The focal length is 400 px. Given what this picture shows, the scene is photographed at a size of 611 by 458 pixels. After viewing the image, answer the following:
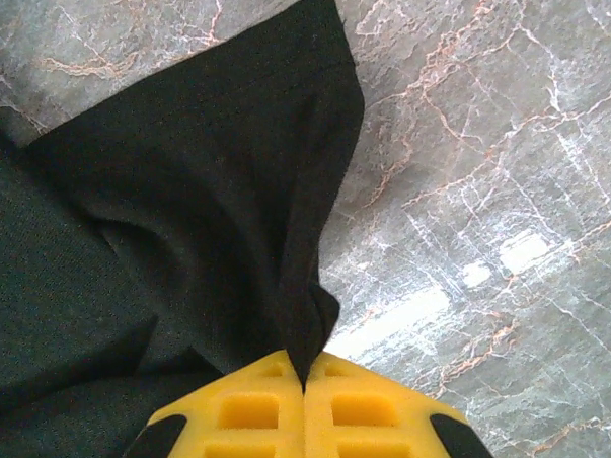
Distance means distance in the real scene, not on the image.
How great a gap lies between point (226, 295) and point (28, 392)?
3.75 inches

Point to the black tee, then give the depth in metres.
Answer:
(180, 215), 0.125 metres

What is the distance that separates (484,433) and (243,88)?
0.483 feet

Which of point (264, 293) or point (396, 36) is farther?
point (264, 293)

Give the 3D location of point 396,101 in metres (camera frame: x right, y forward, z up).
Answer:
(0.026, 0.113, 0.037)

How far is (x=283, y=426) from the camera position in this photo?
62 mm

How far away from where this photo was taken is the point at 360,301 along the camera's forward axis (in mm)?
134

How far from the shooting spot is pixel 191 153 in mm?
121

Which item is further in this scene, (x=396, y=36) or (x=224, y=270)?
(x=224, y=270)

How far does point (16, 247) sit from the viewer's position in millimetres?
130

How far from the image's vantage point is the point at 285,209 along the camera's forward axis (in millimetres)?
124

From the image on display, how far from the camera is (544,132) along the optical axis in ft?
0.37

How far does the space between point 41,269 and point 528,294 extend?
0.16 metres

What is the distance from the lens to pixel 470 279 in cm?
12.8

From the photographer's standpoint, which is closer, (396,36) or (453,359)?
(396,36)

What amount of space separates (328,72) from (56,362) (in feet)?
0.46

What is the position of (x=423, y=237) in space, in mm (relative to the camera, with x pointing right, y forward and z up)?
(37, 125, -3)

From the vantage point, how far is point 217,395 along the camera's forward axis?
2.78 inches
